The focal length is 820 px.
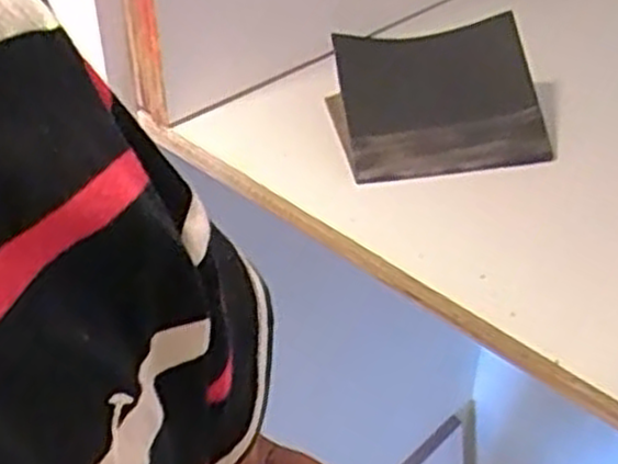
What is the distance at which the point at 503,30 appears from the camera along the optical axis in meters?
0.565

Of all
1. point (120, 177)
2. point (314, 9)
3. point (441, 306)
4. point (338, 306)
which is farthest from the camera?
point (338, 306)

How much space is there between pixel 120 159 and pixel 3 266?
5.4 centimetres

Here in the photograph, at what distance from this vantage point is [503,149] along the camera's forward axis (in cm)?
55.1

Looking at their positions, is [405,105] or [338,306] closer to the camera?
[405,105]

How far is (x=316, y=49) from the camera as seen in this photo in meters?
0.578

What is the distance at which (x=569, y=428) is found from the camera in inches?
56.41

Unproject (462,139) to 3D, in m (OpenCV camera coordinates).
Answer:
(0.106, -0.064, 0.557)

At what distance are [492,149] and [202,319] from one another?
0.355 meters

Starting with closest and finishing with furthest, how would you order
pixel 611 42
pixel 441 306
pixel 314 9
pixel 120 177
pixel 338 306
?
pixel 120 177 < pixel 441 306 < pixel 314 9 < pixel 338 306 < pixel 611 42

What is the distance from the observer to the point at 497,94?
55.5cm

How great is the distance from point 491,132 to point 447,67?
0.056m

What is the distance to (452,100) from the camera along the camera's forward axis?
1.819 feet

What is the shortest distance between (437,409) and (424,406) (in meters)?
0.059

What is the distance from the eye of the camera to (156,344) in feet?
0.786

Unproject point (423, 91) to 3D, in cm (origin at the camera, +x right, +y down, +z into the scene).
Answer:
(7.8, -9.6, 55.5)

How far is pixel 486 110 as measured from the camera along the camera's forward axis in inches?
21.74

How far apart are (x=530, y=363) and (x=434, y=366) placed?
80.2cm

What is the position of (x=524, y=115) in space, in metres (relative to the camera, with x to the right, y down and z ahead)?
(0.147, -0.080, 0.549)

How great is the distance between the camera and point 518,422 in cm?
151.7

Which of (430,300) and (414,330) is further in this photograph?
(414,330)
